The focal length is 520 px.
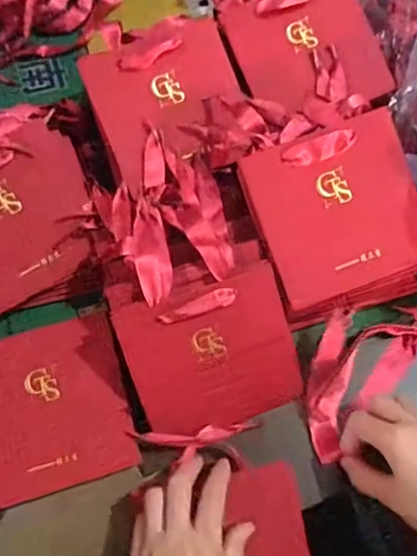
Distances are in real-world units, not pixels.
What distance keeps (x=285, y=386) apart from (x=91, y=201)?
0.25 metres

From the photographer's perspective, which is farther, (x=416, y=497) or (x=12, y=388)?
(x=12, y=388)

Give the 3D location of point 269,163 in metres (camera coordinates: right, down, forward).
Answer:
(0.053, -0.098, 0.440)

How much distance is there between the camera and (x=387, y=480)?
402mm

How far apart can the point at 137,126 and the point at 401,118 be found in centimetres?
26.1

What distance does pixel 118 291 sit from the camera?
1.465ft

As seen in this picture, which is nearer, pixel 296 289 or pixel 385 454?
pixel 385 454

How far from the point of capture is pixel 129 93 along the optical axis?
487 mm

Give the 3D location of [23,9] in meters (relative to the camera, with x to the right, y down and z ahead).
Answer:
(-0.215, -0.313, 0.600)

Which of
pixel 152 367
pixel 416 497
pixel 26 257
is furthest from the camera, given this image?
pixel 26 257

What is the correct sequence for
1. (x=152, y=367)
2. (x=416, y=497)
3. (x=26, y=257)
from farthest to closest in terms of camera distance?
(x=26, y=257) → (x=152, y=367) → (x=416, y=497)

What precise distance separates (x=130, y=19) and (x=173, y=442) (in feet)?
1.68

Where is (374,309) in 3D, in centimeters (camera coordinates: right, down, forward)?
(16.6, 3.1, 51.2)

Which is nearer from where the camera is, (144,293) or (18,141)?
(144,293)

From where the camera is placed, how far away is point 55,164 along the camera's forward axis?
0.49 m

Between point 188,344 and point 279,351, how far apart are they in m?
0.08

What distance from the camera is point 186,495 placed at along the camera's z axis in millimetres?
405

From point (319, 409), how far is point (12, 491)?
268 mm

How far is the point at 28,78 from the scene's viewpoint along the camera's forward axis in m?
0.62

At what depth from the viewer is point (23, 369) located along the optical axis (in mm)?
470

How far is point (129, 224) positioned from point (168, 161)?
0.08m

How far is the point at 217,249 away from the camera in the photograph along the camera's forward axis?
43.0cm

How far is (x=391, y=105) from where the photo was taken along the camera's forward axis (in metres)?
0.52
